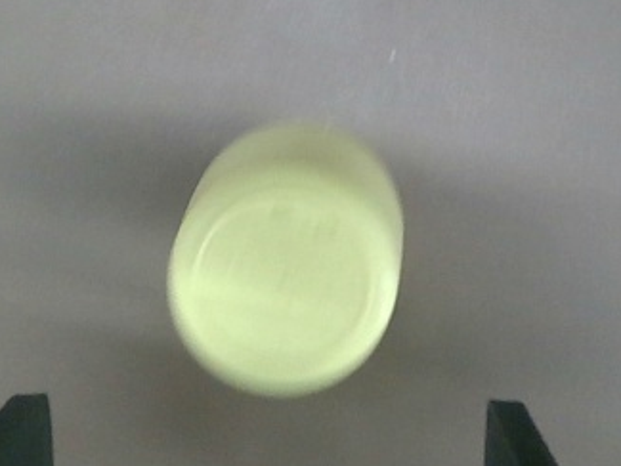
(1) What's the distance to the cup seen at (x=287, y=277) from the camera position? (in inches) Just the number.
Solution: 6.9
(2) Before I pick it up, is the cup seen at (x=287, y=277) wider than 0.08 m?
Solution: No.
